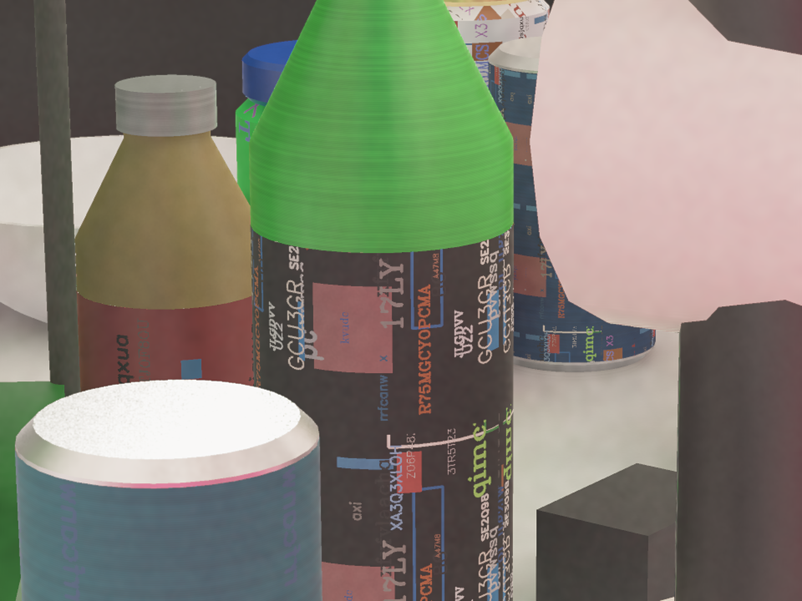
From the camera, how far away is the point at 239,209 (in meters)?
0.822

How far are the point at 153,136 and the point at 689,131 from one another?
0.242 metres

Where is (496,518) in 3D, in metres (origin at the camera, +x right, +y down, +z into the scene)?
(0.026, 0.058, 0.737)

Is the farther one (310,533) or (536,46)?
(536,46)

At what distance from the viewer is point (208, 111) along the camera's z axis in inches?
32.14

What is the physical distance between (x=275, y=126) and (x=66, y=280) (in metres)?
0.291

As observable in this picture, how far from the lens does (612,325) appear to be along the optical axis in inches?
41.79

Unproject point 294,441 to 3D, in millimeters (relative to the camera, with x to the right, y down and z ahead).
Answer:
(-23, 30, 590)

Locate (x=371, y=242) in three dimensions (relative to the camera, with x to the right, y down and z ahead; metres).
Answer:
(-0.008, -0.015, 0.701)

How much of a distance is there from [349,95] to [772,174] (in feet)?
0.455

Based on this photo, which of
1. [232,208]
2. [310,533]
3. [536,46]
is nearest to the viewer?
[310,533]

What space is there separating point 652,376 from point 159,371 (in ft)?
0.976

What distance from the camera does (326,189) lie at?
70.0cm

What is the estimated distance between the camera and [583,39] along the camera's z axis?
62.4cm

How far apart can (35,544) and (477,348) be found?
16.7cm

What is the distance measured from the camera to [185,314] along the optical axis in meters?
0.811

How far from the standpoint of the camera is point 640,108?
617 mm

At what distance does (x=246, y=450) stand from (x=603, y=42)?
0.126 m

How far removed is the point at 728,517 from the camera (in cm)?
64.3

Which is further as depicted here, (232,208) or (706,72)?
(232,208)

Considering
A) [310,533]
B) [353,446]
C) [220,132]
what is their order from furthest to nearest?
[220,132]
[353,446]
[310,533]

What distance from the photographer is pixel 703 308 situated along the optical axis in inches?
25.06
